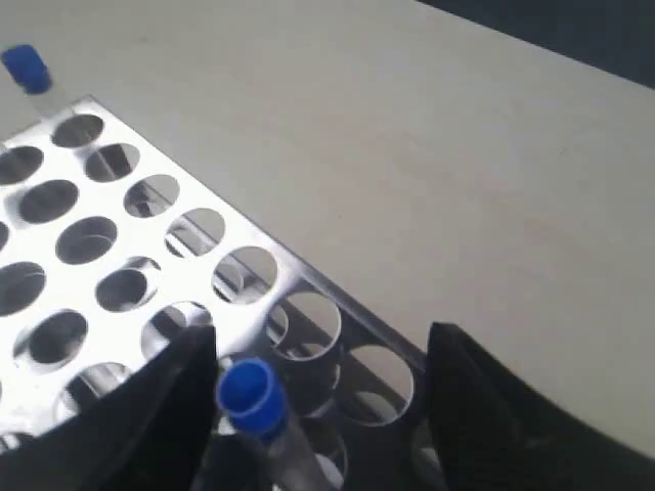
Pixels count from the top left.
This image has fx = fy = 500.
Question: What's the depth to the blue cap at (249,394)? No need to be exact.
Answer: 10 cm.

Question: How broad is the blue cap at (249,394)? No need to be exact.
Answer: 1 cm.

